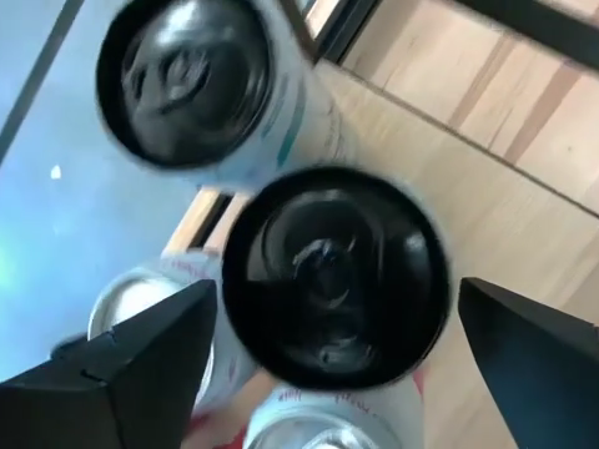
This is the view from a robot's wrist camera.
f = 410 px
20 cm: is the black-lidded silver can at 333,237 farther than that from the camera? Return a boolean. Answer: False
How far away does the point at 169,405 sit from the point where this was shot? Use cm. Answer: I'd say 7.7 cm.
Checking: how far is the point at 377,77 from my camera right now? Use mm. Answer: I'd say 288 mm.
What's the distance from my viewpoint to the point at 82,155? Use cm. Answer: The camera is 142.5 cm from the point at 82,155.
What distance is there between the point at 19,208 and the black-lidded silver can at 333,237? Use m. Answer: The distance is about 1.748 m.
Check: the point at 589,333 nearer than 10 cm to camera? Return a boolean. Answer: True
